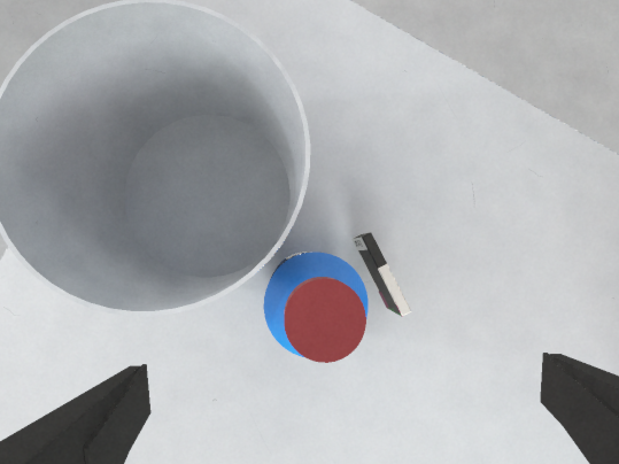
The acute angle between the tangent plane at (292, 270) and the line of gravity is 21°.
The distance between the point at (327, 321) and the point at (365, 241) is 11 centimetres.
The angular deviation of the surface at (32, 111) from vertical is 0°.
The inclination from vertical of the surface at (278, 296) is 21°.
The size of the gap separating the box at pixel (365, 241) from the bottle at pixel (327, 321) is 2 centimetres.
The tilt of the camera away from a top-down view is 4°.
